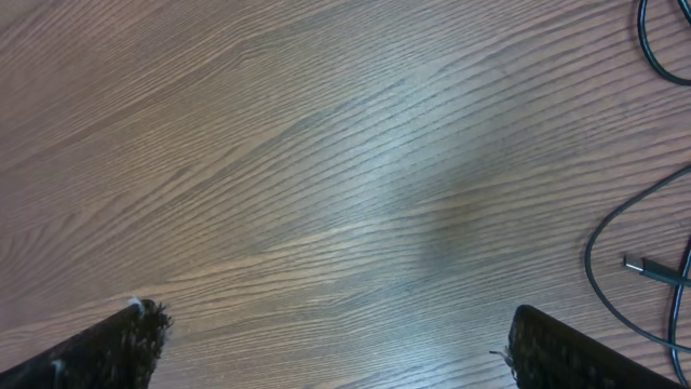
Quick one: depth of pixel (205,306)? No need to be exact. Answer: 42 cm or so.
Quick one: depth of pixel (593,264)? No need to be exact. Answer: 31 cm or so.
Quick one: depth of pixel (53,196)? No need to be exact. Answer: 46 cm or so.
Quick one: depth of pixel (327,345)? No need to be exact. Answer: 39 cm or so.
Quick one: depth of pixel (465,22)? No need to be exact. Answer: 32 cm or so.
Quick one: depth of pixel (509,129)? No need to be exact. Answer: 32 cm or so.
